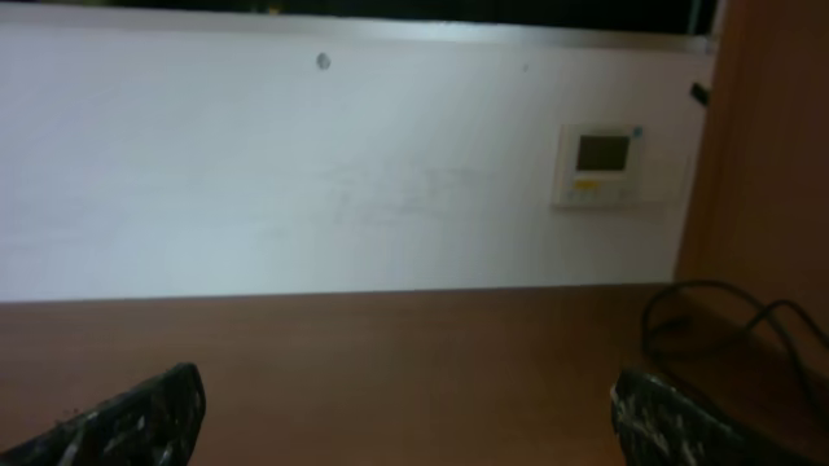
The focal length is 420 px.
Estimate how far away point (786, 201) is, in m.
0.543
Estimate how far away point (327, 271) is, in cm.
65.4
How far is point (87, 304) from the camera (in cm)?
60.2
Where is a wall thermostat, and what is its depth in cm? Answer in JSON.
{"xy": [599, 166], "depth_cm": 64.3}
